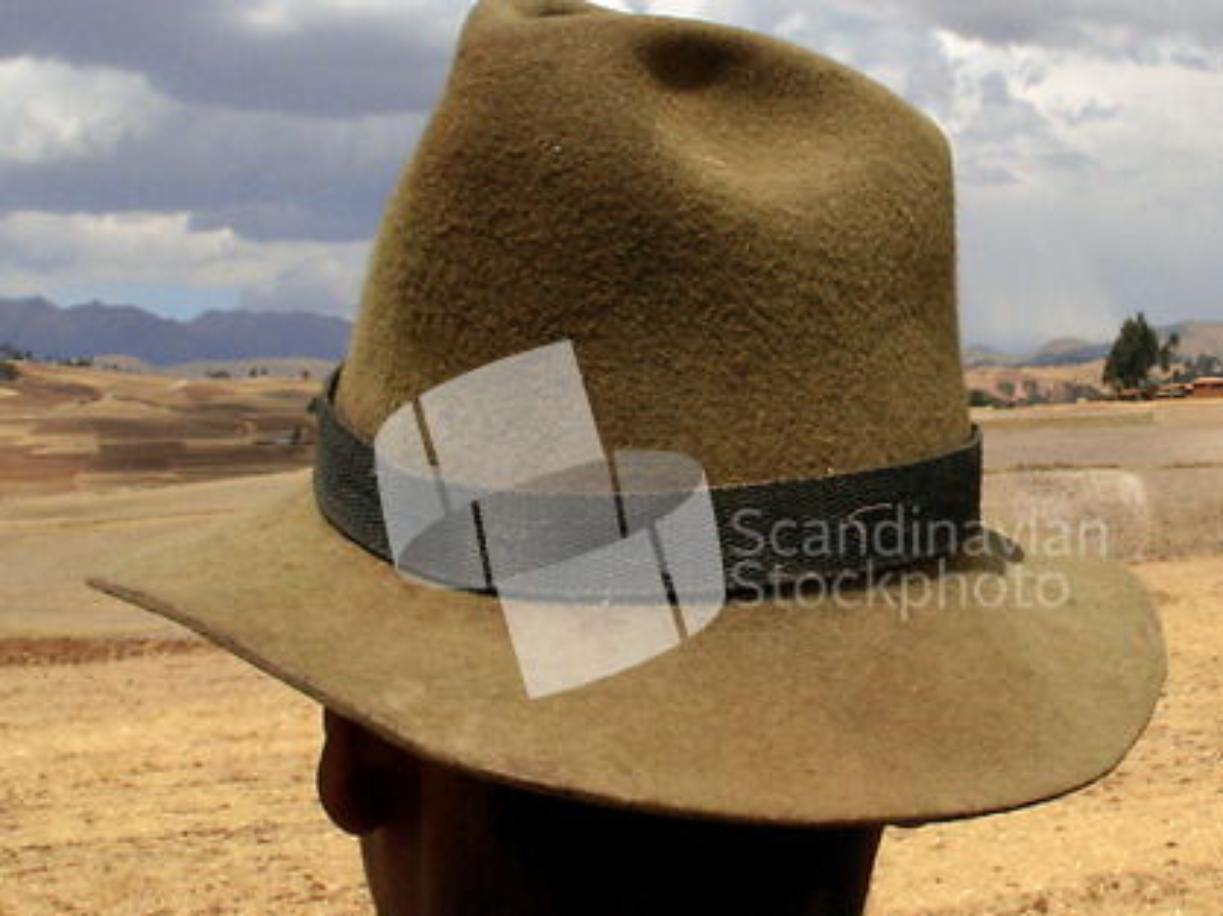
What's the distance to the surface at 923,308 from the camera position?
0.696 metres
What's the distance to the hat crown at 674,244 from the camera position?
0.641 metres
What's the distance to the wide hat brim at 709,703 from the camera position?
0.607 metres
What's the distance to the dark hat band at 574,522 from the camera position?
0.631 metres
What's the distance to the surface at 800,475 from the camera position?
0.652 metres
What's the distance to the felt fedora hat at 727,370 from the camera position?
0.646 metres
